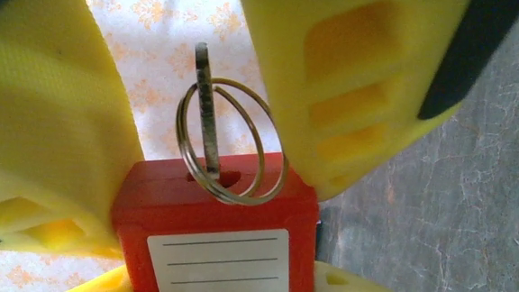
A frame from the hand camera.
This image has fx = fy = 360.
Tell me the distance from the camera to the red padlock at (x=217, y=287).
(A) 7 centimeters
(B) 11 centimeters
A
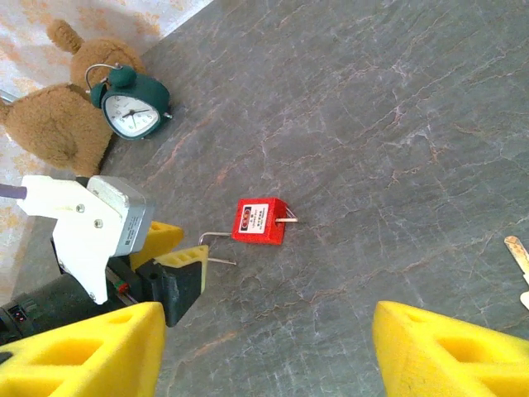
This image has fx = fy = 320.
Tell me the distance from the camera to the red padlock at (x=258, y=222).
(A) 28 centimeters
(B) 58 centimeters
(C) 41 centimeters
A
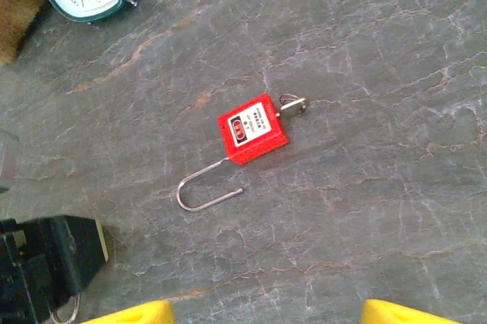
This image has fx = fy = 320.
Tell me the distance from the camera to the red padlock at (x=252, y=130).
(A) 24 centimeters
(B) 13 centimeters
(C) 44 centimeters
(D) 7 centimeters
A
